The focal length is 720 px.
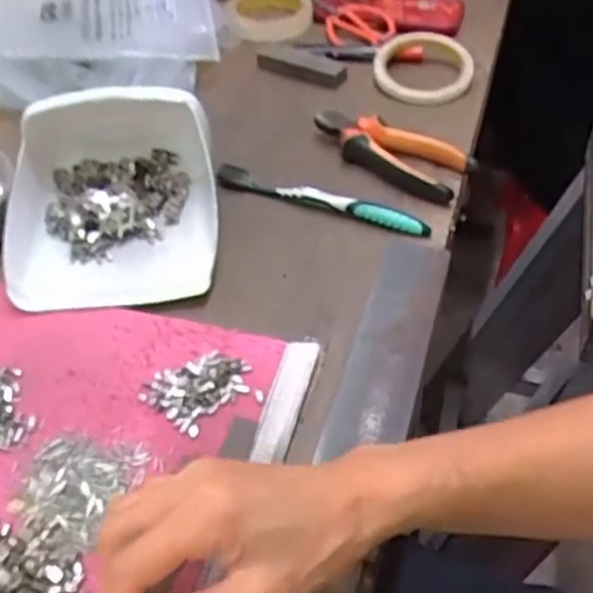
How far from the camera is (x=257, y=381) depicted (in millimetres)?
460

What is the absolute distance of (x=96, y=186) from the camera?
1.931 feet

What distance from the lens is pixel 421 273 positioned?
523mm

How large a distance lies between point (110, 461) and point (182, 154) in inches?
11.57

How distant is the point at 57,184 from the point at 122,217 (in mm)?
87

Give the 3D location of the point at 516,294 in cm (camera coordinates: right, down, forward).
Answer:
(27.7, -0.3, 91.2)

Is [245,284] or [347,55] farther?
[347,55]

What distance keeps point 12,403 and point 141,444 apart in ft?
0.294

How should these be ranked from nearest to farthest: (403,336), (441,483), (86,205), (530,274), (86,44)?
(441,483), (403,336), (86,205), (86,44), (530,274)

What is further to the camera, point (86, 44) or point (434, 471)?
point (86, 44)

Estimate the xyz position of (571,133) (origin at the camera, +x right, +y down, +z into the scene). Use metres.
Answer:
(0.483, -0.286, 1.258)

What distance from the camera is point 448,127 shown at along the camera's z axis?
75.6cm

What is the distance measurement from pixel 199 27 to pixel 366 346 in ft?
1.449

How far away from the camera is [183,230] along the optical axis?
572mm

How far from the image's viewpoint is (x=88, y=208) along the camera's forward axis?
1.850ft

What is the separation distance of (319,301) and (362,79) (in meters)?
0.328

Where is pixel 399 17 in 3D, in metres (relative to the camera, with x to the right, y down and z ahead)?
(0.122, -0.331, 0.845)

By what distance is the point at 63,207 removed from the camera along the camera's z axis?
57.4 centimetres

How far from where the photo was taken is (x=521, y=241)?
148.5 centimetres

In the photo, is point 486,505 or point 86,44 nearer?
point 486,505

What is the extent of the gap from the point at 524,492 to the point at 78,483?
0.242 m

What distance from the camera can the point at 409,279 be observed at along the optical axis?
0.521 metres

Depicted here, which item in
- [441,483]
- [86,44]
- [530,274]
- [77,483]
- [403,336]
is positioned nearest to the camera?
[441,483]
